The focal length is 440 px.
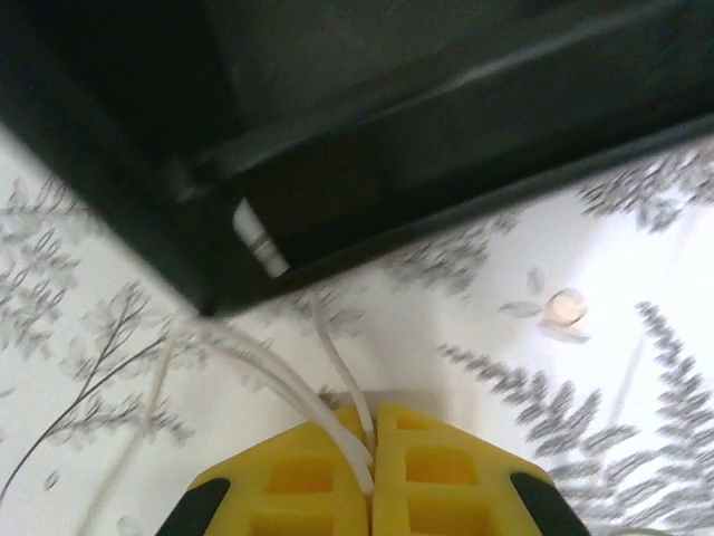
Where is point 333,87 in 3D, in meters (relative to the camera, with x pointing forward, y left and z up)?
(0.094, 0.006, 0.039)

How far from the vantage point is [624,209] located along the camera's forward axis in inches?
3.64

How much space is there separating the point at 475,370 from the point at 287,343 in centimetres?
4.2

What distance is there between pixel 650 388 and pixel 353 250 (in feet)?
0.24

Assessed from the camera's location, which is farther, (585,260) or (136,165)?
(585,260)

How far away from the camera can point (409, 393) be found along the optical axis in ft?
0.31

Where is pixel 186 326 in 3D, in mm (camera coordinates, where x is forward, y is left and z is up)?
(99, 40, -13)

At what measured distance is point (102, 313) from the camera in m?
0.10

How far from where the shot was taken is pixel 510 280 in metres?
0.09

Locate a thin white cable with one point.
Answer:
(340,369)

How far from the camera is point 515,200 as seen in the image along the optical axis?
67mm

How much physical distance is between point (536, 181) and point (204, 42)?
2.83 inches

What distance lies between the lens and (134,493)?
99 mm

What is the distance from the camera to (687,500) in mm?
90

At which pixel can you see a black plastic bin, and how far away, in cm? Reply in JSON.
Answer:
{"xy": [446, 168], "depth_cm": 6.0}

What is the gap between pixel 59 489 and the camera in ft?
0.33

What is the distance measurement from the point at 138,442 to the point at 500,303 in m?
0.09

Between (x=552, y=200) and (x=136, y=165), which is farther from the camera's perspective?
(x=552, y=200)
